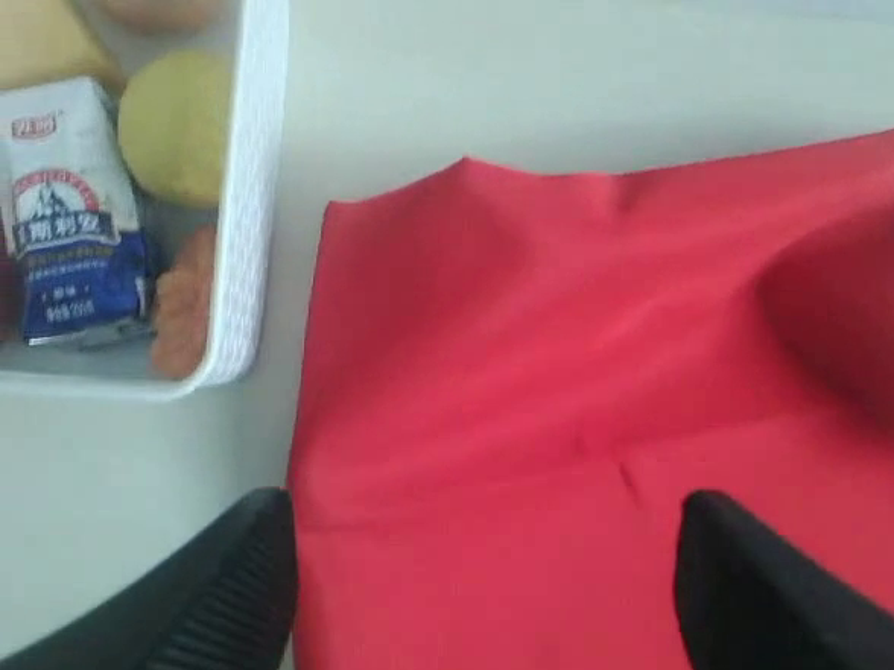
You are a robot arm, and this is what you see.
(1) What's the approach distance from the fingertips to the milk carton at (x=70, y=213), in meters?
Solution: around 0.181m
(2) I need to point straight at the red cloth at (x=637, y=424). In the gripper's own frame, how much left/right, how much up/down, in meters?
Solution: 0.067m right, 0.075m down
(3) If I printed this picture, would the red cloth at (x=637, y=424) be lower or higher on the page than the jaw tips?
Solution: higher
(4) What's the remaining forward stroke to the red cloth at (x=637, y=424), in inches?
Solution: around 7.3in
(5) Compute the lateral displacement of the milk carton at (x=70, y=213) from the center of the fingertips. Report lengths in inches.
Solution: 6.0in left
